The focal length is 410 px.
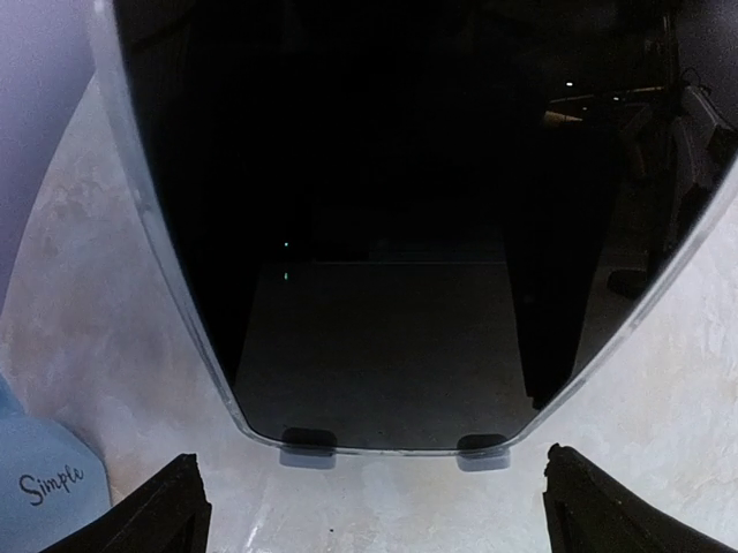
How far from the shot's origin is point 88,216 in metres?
0.155

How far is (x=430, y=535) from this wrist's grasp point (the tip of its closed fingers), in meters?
0.070

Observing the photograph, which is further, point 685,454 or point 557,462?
point 685,454

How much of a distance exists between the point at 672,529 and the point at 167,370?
16.6cm

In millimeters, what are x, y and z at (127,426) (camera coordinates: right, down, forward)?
(-100, 62, 140)

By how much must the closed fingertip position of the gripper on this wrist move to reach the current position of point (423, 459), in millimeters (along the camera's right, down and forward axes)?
(19, 18, 49)

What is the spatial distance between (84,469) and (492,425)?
14.4 centimetres

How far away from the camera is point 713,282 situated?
0.522 ft

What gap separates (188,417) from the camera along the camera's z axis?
0.467 ft

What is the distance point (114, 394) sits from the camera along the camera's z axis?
142mm

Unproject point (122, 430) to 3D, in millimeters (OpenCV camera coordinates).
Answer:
(-103, 64, 140)

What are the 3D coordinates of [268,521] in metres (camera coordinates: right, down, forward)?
(-0.040, 0.095, 0.136)

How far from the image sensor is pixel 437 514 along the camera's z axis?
0.139 meters

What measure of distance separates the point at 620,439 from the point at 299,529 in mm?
140

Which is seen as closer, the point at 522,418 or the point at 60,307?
the point at 522,418

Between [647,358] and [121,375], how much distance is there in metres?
0.228

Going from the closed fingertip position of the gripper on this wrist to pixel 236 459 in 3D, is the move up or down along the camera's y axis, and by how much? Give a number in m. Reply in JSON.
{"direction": "down", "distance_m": 0.019}

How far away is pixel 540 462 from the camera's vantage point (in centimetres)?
14.3

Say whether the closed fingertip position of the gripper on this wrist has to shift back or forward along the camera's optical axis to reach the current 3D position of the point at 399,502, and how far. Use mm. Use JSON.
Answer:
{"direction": "forward", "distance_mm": 45}

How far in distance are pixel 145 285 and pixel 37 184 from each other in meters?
0.099

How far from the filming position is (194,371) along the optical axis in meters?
0.146

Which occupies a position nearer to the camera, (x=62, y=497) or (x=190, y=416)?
(x=62, y=497)

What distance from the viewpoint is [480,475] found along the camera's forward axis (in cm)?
14.2

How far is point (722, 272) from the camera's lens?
0.526 ft

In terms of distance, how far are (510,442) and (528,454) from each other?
56 millimetres
